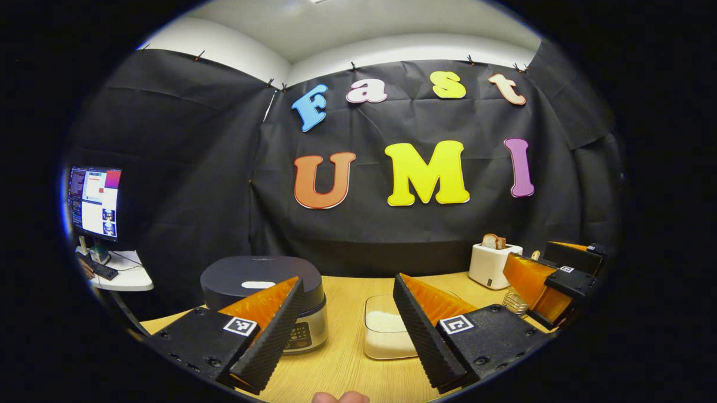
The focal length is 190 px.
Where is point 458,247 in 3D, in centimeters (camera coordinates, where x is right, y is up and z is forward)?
(38.7, -20.0, 62.9)

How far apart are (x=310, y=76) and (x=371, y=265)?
1.869m

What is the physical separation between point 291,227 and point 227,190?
1.352ft

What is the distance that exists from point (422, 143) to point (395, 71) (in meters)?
0.556

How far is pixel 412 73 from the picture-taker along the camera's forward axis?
0.727 m

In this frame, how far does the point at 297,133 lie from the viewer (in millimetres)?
943

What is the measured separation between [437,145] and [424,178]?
0.162 metres

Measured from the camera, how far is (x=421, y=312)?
0.282 feet

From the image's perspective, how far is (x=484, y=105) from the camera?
582mm

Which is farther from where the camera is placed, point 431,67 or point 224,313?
point 431,67

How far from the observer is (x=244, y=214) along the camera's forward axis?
0.844m

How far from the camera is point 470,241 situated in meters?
0.610

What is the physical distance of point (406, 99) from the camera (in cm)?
73.1

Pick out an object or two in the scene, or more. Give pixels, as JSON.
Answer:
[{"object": "rice cooker", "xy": [235, 275]}, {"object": "clear rice container", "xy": [384, 333]}, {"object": "tabletop", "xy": [345, 363]}]

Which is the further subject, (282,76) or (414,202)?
(282,76)

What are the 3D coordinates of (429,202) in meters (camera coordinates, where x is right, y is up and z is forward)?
(0.267, -0.007, 0.667)

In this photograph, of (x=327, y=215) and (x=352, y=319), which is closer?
(x=352, y=319)

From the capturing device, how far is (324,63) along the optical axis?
136.2 cm
